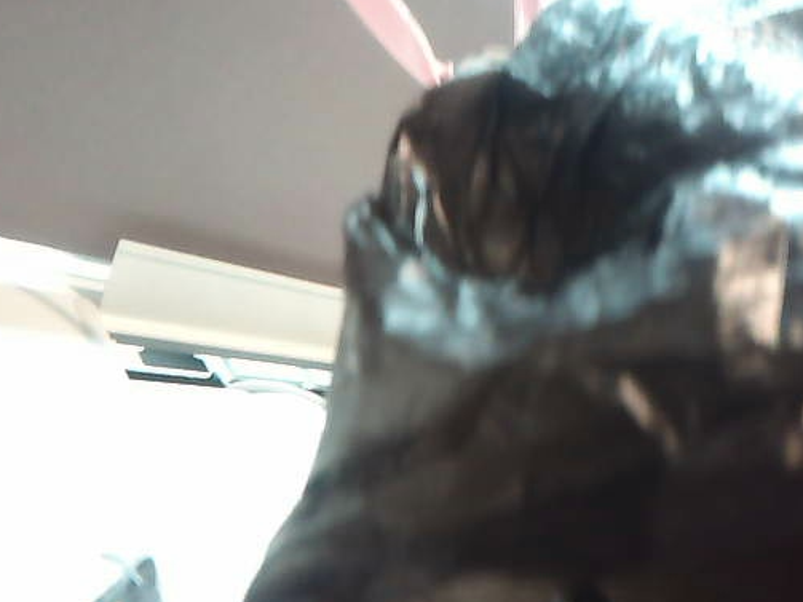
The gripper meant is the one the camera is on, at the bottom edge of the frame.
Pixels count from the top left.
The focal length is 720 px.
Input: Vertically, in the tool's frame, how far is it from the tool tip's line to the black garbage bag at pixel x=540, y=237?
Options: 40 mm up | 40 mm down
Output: 40 mm up
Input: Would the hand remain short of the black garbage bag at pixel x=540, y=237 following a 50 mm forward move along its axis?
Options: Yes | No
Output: No
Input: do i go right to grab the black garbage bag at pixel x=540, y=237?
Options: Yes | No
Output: Yes
